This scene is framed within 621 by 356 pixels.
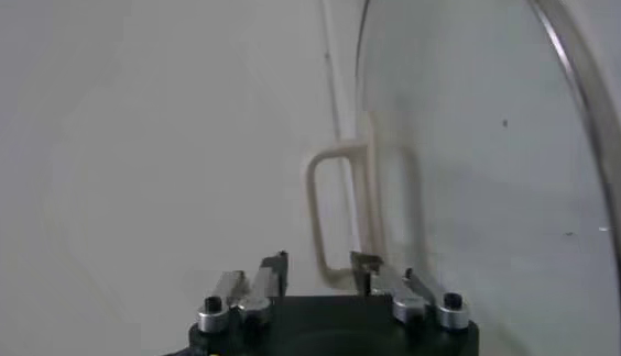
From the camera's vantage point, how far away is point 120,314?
1.723ft

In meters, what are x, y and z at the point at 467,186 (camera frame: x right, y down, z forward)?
(0.072, 0.004, 0.167)

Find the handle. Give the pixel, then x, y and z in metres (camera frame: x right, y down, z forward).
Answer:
(338, 209), at (0.040, 0.045, 0.527)

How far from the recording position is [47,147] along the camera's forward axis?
19.00 inches

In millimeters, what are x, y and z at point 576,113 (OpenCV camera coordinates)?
(74, -18, 101)

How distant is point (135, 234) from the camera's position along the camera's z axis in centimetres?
51.0

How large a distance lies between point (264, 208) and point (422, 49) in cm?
36.9

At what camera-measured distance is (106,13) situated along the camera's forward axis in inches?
18.31

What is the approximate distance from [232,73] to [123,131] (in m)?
0.170

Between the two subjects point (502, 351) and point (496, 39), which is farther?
point (502, 351)

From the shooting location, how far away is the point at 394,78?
0.779ft

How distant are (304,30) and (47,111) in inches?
14.32

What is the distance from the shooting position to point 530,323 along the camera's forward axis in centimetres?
13.6

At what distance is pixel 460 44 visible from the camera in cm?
15.2

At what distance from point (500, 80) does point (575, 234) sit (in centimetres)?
5.7

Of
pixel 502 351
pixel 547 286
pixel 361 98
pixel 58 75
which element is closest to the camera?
pixel 547 286

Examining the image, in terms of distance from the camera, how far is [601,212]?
0.097 m

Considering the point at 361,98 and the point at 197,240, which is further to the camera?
the point at 197,240
